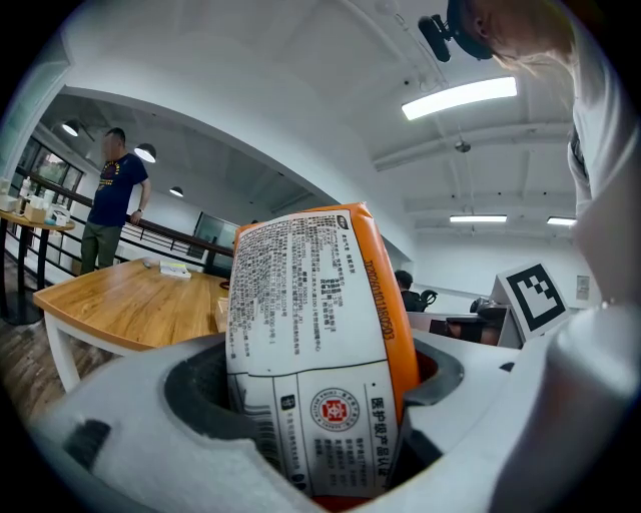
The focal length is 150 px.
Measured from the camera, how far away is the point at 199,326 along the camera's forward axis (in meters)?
0.386

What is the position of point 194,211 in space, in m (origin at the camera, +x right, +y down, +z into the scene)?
(-5.159, -1.827, 5.086)

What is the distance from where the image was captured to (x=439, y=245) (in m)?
3.761

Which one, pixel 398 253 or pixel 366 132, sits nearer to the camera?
pixel 366 132

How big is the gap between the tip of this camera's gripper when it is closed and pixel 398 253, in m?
4.290

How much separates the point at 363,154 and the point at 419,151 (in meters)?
1.036

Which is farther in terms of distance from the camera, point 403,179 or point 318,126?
point 403,179

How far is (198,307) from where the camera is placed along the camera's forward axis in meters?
0.503

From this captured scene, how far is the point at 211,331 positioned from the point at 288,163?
1825mm

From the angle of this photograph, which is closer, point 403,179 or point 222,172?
point 403,179

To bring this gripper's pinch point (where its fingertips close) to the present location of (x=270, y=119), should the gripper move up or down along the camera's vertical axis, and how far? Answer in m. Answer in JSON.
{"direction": "up", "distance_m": 1.709}

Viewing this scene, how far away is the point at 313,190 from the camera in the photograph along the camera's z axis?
2004 mm

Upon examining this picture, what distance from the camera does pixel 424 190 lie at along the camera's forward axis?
297.5cm

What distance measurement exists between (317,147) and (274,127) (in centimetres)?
65.7

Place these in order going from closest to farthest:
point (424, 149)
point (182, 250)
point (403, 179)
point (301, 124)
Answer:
point (301, 124)
point (424, 149)
point (403, 179)
point (182, 250)

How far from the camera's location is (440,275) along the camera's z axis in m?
3.538

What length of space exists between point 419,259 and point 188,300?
5.093 m

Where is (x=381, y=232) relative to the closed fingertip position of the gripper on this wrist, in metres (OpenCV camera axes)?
(1.236, -0.521, 2.810)

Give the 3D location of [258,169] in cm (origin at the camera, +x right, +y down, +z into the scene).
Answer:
(-178.2, -253.6, 392.2)

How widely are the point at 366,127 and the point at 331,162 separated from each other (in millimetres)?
1053

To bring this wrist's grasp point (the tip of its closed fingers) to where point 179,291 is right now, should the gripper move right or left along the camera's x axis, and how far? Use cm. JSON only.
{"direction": "left", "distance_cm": 66.9}

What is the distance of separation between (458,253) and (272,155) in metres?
4.808

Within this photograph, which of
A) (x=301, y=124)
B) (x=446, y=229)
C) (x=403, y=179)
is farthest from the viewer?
(x=446, y=229)

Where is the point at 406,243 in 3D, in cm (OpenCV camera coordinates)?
(235.2, -32.8, 378.4)

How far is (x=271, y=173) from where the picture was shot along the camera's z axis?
13.167 feet

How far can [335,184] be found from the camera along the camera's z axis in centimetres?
210.4

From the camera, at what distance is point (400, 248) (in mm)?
3532
